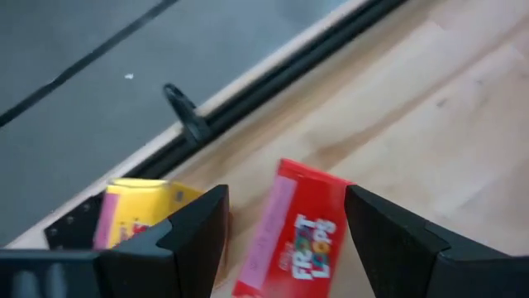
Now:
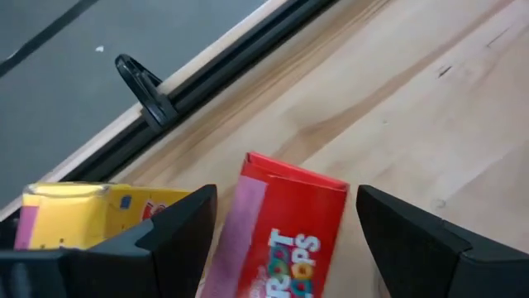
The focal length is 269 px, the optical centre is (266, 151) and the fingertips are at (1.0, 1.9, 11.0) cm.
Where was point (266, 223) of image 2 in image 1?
[295, 210]
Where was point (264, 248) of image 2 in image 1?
[291, 229]
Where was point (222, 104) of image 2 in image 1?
[249, 127]
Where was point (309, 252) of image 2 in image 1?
[327, 233]
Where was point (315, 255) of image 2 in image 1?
[331, 236]
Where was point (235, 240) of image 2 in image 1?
[270, 222]
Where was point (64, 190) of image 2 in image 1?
[138, 183]
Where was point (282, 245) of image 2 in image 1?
[306, 227]
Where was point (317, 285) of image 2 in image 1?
[332, 259]
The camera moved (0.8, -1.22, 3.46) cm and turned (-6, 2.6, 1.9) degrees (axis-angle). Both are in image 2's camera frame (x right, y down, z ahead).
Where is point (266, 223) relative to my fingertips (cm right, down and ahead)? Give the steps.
In image 1: (295, 210)
Lens distortion: small
Without the rotation = (295, 210) rotated by (6, -2.6, -1.9) degrees = (284, 180)
Shift in y = 180 − 223 = -43 px
Pixels from centre = 180 − 151 = 29 px
Depth = (focal length × move down − pixels from centre × move ahead) / shift = (269 × (-1.22) − 29 × 3.46) / (-43) = (-328.18 − 100.34) / (-43) = -428.52 / (-43) = 10.0 cm
Right of the camera = (x − centre x) × depth / focal length = (266 − 266) × 10.0 / 269 = 0.0 cm
Down from the camera = (y − centre y) × depth / focal length = (223 − 151) × 10.0 / 269 = 2.7 cm
From the fingertips = (right, down, depth) − fingertips = (0.0, 2.7, 10.0) − (1.0, 1.9, 11.0) = (-1.0, 0.8, -1.0) cm
Between the fingers? yes
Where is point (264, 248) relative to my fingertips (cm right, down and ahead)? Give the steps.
In image 1: (291, 229)
Lens distortion: small
Without the rotation = (291, 229) rotated by (6, -2.6, -1.9) degrees = (280, 198)
Shift in y = 198 − 248 = -50 px
Pixels from centre = 198 − 151 = 47 px
Depth = (focal length × move down − pixels from centre × move ahead) / shift = (269 × (-1.22) − 47 × 3.46) / (-50) = (-328.18 − 162.62) / (-50) = -490.8 / (-50) = 9.8 cm
Right of the camera = (x − centre x) × depth / focal length = (264 − 266) × 9.8 / 269 = -0.1 cm
Down from the camera = (y − centre y) × depth / focal length = (248 − 151) × 9.8 / 269 = 3.5 cm
From the fingertips = (right, down, depth) − fingertips = (-0.1, 3.5, 9.8) − (1.0, 1.9, 11.0) = (-1.1, 1.6, -1.2) cm
Between the fingers? maybe
